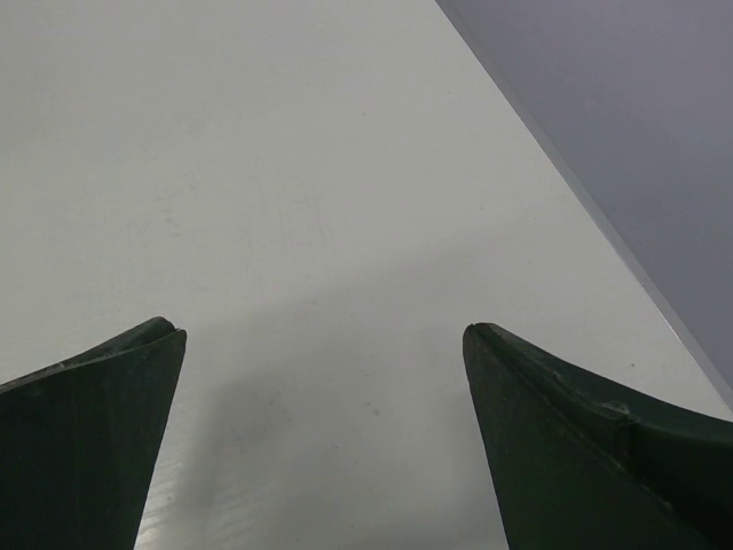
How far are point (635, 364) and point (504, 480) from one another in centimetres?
14.5

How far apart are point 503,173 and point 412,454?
0.542 feet

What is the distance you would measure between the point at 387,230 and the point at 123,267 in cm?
12.6

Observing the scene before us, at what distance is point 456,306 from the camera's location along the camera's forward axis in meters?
0.233

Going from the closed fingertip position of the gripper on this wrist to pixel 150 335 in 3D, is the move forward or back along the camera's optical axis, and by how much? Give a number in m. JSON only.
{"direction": "back", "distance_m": 0.024}

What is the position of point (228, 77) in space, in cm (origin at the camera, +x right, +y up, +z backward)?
(-8.2, 11.7, -28.5)

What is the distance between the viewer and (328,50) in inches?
12.32

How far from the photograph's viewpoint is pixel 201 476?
17.7cm

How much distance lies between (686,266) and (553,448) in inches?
8.63

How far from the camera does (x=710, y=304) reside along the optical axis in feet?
0.856

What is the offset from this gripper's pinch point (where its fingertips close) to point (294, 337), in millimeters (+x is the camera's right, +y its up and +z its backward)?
(-17, -9, -62)

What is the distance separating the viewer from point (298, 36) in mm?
315

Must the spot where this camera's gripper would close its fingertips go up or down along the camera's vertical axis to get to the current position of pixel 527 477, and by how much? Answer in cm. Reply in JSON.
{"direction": "down", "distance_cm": 2.5}

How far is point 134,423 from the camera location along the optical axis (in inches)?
4.39

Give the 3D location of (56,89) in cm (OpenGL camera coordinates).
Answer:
(-17.0, 10.2, -25.7)

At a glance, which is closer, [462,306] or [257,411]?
[257,411]

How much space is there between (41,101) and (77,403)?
0.237 metres

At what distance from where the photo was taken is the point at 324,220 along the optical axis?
0.803ft

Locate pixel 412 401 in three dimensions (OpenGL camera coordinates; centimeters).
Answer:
(1.9, -5.2, -20.6)

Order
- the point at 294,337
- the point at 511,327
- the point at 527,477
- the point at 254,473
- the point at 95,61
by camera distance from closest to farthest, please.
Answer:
the point at 527,477, the point at 254,473, the point at 294,337, the point at 511,327, the point at 95,61

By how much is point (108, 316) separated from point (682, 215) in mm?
282

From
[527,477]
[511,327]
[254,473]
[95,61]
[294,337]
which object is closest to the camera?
[527,477]

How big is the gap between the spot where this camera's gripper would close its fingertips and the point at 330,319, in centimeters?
6.9

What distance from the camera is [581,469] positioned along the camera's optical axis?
0.085m

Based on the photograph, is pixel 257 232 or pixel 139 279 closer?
pixel 139 279

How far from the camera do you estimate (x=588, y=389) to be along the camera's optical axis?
9.6 cm

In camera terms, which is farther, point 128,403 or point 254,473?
point 254,473
